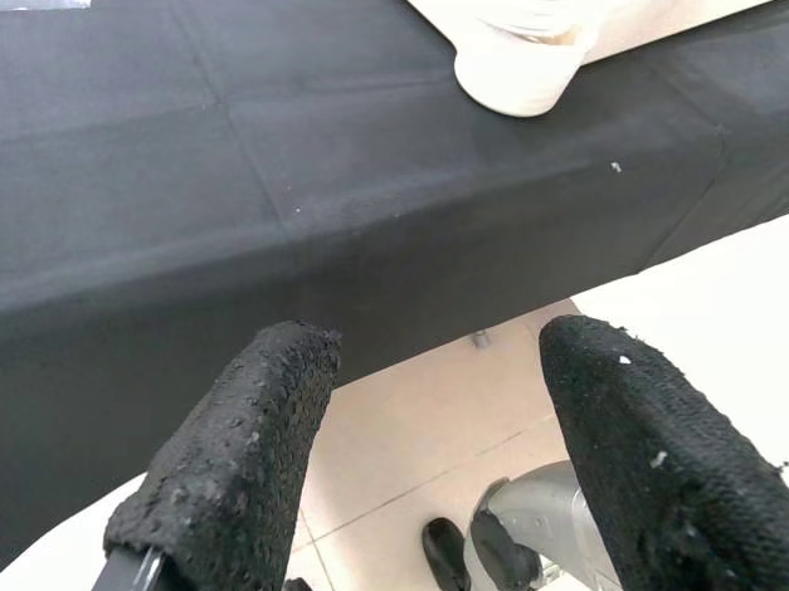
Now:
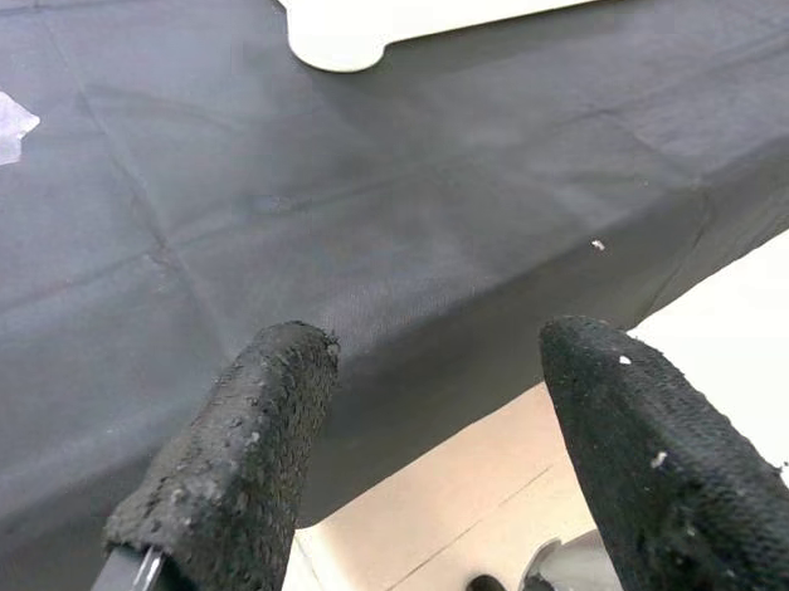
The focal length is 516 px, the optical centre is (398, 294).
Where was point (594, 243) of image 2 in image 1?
[613, 164]
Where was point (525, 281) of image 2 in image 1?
[546, 189]
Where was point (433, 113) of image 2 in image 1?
hidden
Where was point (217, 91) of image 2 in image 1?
out of view
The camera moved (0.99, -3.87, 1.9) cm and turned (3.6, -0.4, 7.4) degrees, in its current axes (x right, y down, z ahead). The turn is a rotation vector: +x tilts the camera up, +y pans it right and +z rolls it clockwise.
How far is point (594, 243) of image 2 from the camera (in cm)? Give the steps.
Match in image 1: (613, 164)
Lens distortion: small
Corrected for the turn = (613, 164) rotated by (-3.6, 0.4, -7.4) degrees = (598, 171)
Disparity in y = 171 - 243 = -72 px
Pixels from centre = 171 - 294 = -123 px
Depth = (focal length * move down - pixels from centre * move ahead) / disparity = (516 * (-3.87) - (-123) * 1.9) / (-72) = (-1996.92 - (-233.7)) / (-72) = -1763.22 / (-72) = 24.5 cm
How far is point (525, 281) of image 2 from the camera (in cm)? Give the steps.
Match in image 1: (546, 189)
Lens distortion: small
Corrected for the turn = (546, 189) rotated by (-3.6, 0.4, -7.4) degrees = (536, 204)
Disparity in y = 204 - 281 = -77 px
Pixels from centre = 204 - 294 = -90 px
Depth = (focal length * move down - pixels from centre * move ahead) / disparity = (516 * (-3.87) - (-90) * 1.9) / (-77) = (-1996.92 - (-171)) / (-77) = -1825.92 / (-77) = 23.7 cm
